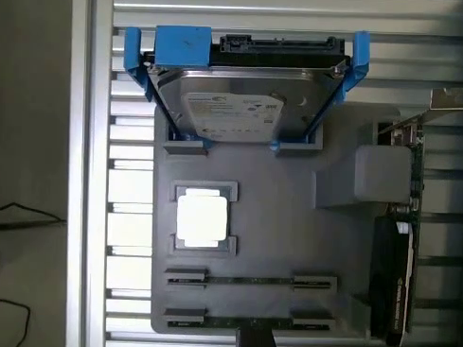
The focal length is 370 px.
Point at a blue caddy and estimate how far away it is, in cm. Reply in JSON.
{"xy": [240, 95], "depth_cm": 20.8}
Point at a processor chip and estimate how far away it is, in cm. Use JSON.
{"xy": [204, 219], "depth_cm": 31.6}
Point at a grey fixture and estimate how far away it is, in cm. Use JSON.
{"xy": [255, 210], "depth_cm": 32.8}
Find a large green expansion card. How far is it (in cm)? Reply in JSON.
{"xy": [394, 271], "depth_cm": 25.8}
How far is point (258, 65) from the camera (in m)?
0.18
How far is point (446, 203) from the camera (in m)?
0.33
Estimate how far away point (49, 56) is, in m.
1.17
